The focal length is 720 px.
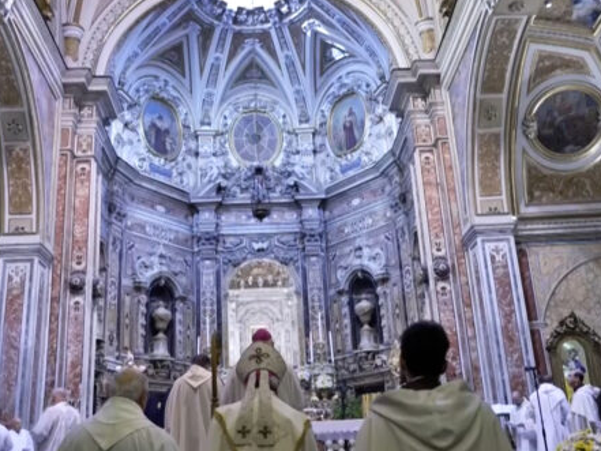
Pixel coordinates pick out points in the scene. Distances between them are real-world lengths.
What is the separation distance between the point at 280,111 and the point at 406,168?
6.38m

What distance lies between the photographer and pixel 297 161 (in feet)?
69.6

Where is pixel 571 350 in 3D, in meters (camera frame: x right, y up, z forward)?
(4.56, -2.11, 12.31)

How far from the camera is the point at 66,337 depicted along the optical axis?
12.4 metres

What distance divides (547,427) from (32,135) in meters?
9.08

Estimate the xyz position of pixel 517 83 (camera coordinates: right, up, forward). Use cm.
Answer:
(367, 240, 1221)

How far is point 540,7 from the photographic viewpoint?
10.9 m

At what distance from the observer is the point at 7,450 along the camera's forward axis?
9053 millimetres

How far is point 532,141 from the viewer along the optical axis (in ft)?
42.6

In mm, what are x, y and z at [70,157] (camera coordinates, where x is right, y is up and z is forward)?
(-4279, 1267, 13318)

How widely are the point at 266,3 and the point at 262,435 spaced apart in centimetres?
1780

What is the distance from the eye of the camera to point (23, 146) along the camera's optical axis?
1197 centimetres

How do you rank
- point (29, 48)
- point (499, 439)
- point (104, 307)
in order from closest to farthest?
1. point (499, 439)
2. point (29, 48)
3. point (104, 307)

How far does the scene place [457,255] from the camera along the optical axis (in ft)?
43.1

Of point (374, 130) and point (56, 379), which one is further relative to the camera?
point (374, 130)

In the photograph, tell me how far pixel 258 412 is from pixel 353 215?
51.7ft

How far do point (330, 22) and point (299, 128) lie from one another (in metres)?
3.50

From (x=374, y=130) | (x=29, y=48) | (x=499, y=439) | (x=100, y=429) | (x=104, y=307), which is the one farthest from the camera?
(x=374, y=130)

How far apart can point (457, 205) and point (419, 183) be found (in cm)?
107

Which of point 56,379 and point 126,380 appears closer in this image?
point 126,380

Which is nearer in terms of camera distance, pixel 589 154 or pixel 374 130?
pixel 589 154

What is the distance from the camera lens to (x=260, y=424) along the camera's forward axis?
406cm

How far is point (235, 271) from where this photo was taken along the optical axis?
19830 millimetres
